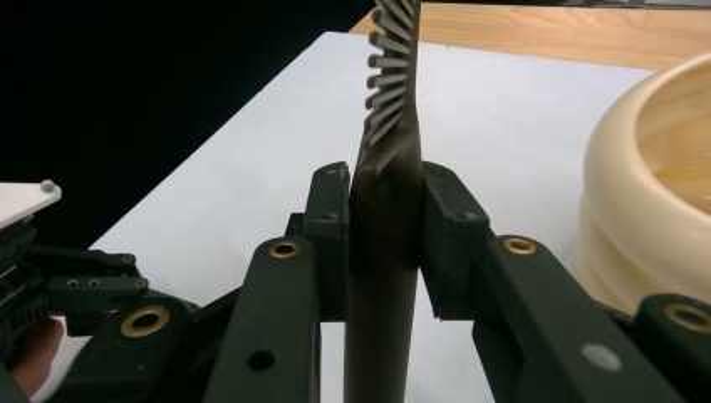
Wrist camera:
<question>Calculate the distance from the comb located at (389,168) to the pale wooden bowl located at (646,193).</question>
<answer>8.4 centimetres</answer>
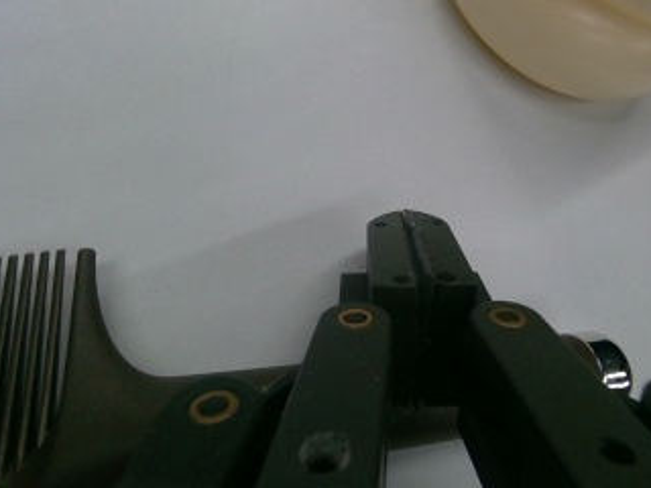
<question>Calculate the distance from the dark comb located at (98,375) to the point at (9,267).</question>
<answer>3.4 centimetres</answer>
